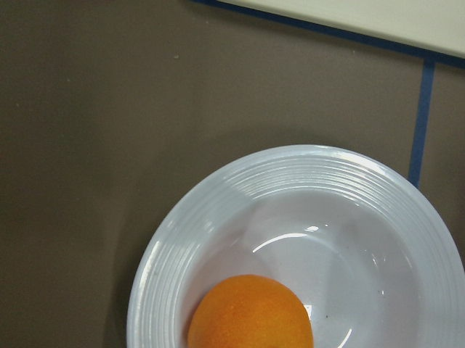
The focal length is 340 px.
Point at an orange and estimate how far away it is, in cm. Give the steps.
Pixel: (249, 311)
Endpoints: (195, 311), (306, 311)
Size in the image = 306 - 195 = 111 px
Physical size: about 6.3 cm
Distance = focal length * physical size / size in the image = 340 * 6.3 / 111 = 19.3 cm
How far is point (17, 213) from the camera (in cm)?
21.1
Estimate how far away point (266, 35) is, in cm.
23.3
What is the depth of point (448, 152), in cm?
24.9
